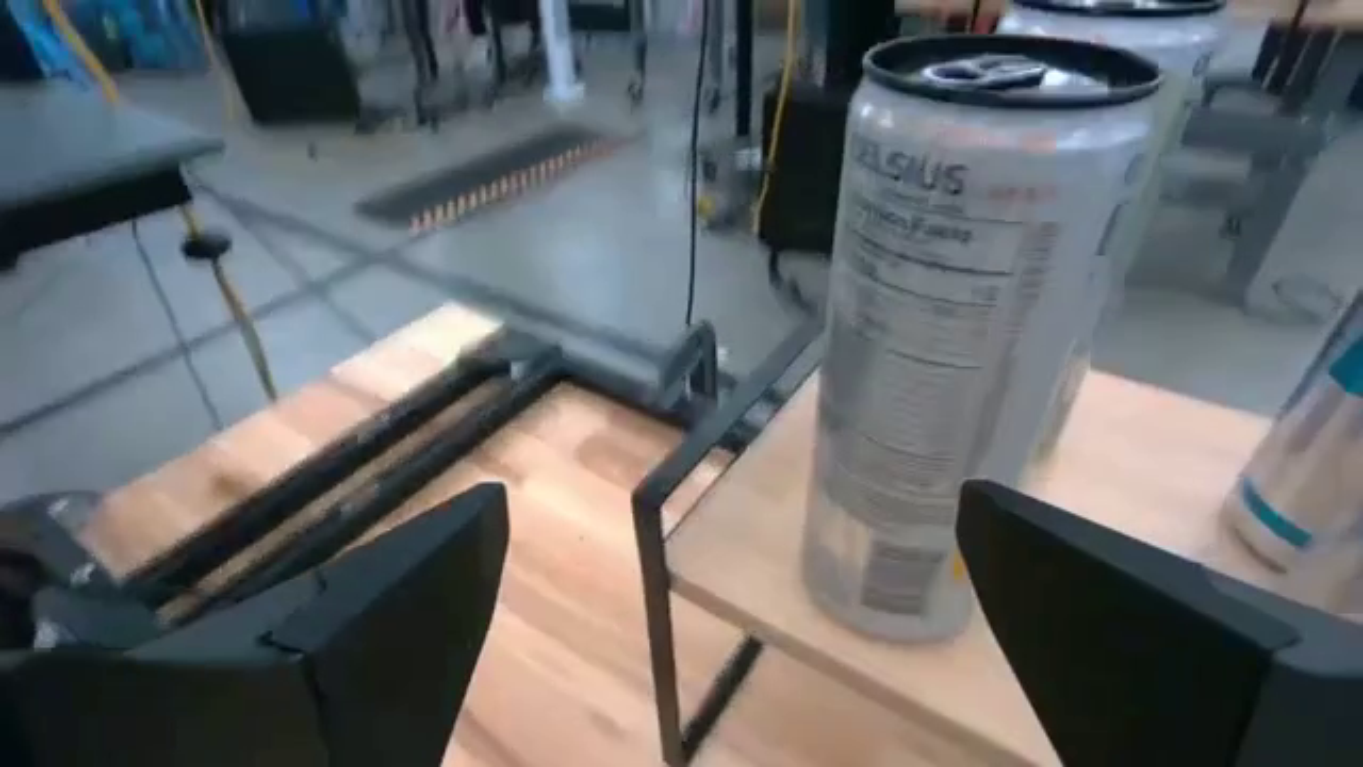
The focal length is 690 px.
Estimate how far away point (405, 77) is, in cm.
453.3
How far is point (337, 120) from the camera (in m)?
4.069
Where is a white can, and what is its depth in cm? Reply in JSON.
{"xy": [1002, 118], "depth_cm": 12.0}
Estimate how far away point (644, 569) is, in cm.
23.4
